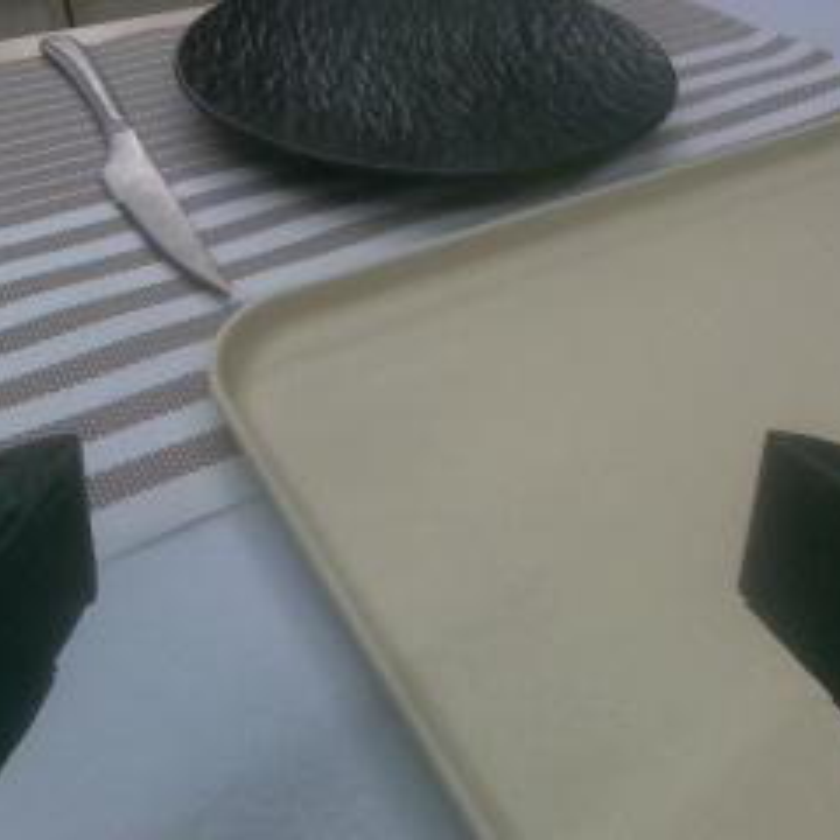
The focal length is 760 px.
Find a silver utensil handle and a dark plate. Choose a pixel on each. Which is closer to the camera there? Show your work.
Silver utensil handle: at (61, 47), depth ≈ 36.5 cm
Dark plate: at (386, 85), depth ≈ 32.6 cm
Comparison: 32.6 < 36.5
Closer to the camera: dark plate
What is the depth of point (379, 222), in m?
0.270
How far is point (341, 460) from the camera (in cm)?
19.1
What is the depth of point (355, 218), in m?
0.270
